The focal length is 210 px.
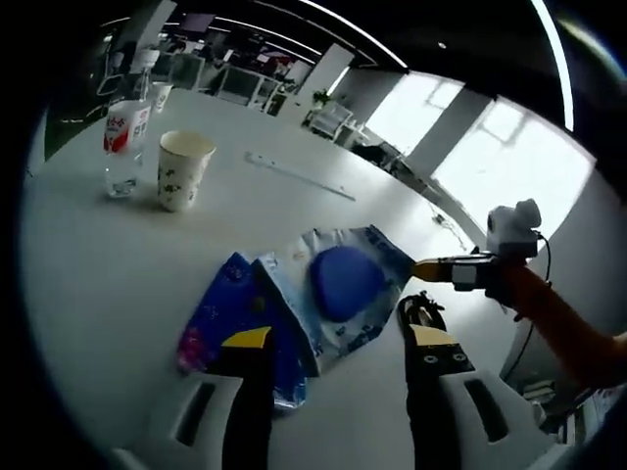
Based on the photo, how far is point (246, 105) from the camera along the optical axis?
1.64 m

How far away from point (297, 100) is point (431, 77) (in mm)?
2646

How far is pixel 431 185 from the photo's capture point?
251.9cm

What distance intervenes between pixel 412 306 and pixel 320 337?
212 millimetres

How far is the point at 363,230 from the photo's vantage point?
0.30 meters

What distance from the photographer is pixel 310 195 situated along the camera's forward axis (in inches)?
16.16

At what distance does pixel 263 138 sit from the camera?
0.51 m

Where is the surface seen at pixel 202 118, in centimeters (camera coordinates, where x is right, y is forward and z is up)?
(-36.1, 41.0, 33.5)

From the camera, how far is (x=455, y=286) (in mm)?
223

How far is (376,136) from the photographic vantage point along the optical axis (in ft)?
11.73

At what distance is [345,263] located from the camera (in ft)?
0.73

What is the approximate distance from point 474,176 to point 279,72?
5298mm

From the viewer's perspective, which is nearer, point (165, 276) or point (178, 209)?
point (165, 276)

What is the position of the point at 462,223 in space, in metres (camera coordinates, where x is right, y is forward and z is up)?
(1.492, 2.070, 0.202)

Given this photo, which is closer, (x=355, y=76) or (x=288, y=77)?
(x=288, y=77)

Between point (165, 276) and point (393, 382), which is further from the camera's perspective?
point (393, 382)

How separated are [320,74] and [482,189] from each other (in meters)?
4.78

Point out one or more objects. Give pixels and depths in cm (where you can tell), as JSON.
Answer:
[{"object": "water bottle", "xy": [123, 138]}, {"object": "clear packet", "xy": [302, 307]}, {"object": "dark blue packet", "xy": [230, 313], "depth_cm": 15.4}, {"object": "paper cup", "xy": [180, 168], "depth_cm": 15.7}]
